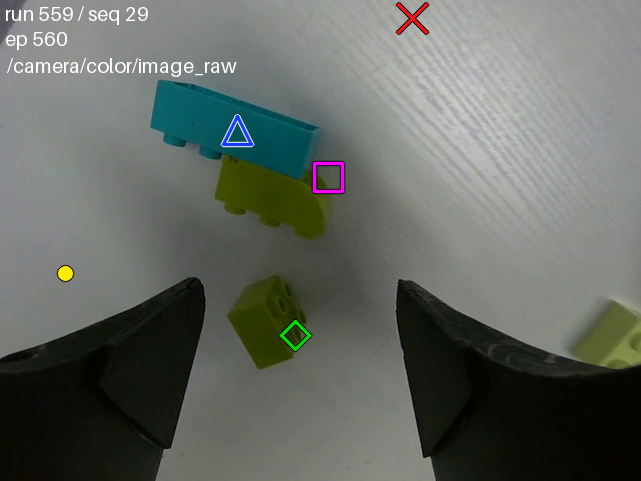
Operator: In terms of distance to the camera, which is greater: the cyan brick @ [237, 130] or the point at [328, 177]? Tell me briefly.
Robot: The point at [328, 177] is deeper.
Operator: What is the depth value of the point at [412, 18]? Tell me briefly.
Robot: 158 mm.
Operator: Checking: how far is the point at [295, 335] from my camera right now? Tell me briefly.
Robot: It's roughly 192 mm from the lens.
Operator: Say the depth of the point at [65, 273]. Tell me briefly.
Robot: Looks like 220 mm.
